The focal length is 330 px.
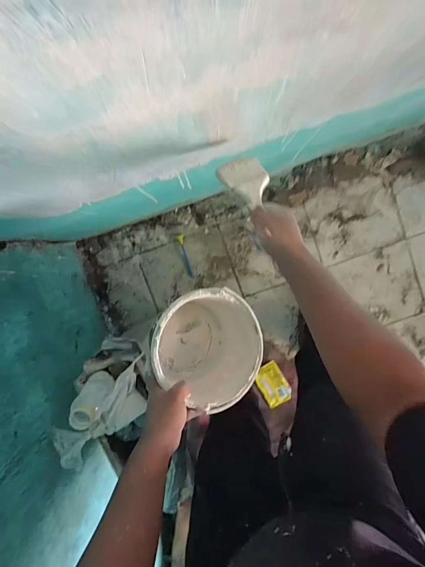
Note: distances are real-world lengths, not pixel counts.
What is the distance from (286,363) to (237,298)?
2.480 feet

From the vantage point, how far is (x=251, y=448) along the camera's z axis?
35.82 inches

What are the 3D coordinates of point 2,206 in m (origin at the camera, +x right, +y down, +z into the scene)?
(-0.304, -0.112, 0.477)

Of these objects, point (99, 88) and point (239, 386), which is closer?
point (99, 88)

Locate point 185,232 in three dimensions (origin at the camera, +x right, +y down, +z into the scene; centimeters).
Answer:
(-9.4, -17.9, 115.5)

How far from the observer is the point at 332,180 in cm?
114.3

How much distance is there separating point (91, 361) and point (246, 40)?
611 mm

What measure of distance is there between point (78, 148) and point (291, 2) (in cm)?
26.3

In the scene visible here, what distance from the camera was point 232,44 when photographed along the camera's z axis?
0.946ft

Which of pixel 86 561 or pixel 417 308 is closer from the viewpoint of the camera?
pixel 86 561

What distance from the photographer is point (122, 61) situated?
10.18 inches

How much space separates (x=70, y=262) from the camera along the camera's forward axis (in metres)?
1.02

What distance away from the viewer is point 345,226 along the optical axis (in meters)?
1.16

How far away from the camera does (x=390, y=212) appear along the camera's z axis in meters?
1.15

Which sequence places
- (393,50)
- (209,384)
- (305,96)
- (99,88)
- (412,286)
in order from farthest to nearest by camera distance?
(412,286)
(209,384)
(305,96)
(393,50)
(99,88)

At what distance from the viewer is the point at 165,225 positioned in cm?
115.0

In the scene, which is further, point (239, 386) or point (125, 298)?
point (125, 298)

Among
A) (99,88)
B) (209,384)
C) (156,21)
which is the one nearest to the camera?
(156,21)

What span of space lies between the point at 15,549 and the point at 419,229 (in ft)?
4.63

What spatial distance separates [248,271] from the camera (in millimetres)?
1169

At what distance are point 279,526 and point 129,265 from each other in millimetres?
953

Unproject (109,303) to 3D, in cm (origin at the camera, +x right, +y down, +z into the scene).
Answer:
(-37.3, 7.1, 118.8)

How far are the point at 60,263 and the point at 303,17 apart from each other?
87.4cm
